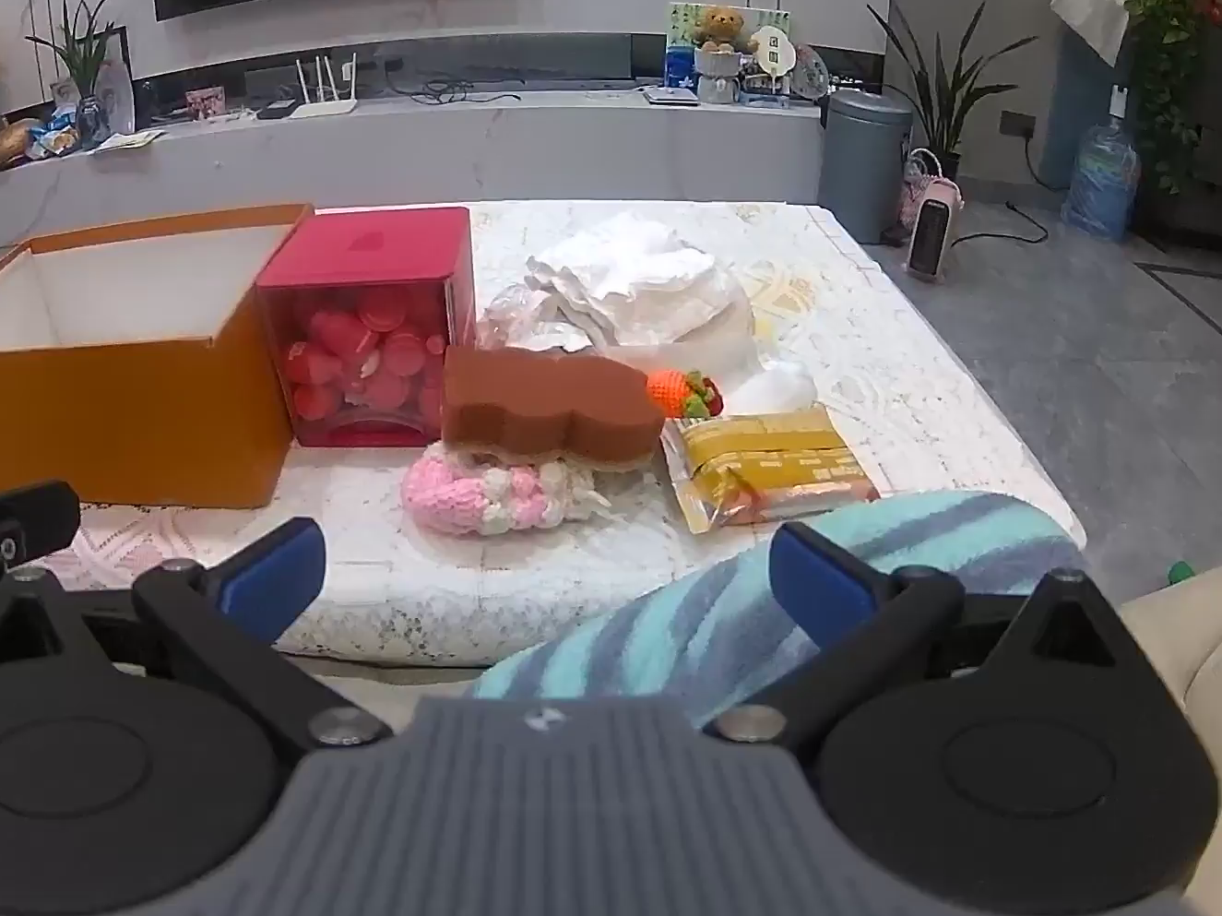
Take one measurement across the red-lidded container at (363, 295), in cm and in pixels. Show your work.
True span ≈ 15.1 cm
Edges: (361, 210), (371, 446)
Span in the image = √((371 - 361)² + (446 - 210)²) = 236 px
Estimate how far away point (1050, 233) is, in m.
1.849
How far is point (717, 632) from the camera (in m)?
0.174
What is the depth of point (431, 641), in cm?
33.6
